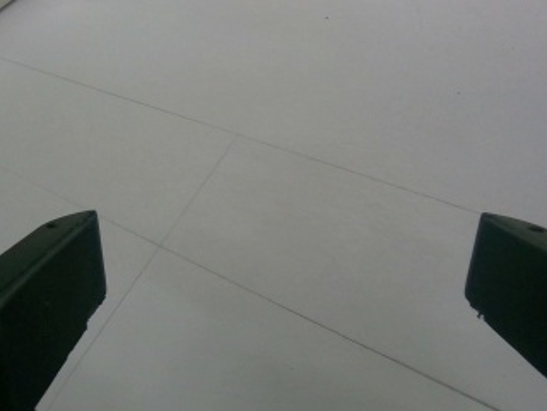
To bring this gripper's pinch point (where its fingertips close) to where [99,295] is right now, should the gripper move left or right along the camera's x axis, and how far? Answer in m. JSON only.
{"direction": "left", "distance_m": 0.044}

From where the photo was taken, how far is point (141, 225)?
0.222m

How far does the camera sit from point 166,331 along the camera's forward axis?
0.187 m

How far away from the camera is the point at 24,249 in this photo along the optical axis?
6.9 cm

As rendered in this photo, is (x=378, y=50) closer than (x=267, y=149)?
No

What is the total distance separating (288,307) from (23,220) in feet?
0.590

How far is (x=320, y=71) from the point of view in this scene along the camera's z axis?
28.1 cm

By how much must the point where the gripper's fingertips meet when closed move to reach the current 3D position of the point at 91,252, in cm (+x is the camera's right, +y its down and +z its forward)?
(-4.3, 0.5, -2.9)

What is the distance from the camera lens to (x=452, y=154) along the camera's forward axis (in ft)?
0.760

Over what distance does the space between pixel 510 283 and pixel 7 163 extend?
0.999 ft

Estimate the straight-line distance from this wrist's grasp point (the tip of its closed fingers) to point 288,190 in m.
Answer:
0.115

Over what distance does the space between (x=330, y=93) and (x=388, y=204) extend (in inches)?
3.83

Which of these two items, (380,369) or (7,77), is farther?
(7,77)

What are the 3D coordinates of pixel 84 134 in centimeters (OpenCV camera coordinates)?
(-14.0, -5.3, 26.6)

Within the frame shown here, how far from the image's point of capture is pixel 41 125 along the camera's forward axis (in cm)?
27.5

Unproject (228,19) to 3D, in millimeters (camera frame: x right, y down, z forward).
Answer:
(-41, -165, 327)

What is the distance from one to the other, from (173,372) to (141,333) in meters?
0.027

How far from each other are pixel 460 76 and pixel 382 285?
0.549ft

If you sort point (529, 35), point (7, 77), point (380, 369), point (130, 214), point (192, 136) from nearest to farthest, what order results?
1. point (380, 369)
2. point (130, 214)
3. point (192, 136)
4. point (529, 35)
5. point (7, 77)

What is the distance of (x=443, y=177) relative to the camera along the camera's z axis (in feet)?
0.735

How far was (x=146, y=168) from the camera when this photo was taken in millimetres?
244

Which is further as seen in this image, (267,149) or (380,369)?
(267,149)

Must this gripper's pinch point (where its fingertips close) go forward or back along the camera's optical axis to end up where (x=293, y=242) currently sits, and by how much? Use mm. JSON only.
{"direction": "forward", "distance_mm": 96}

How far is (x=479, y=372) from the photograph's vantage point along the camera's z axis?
169 mm

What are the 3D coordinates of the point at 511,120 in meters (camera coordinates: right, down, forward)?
(0.149, -0.053, 0.242)

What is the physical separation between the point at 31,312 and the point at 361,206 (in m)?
0.182

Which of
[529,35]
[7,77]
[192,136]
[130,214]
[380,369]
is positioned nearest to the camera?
[380,369]
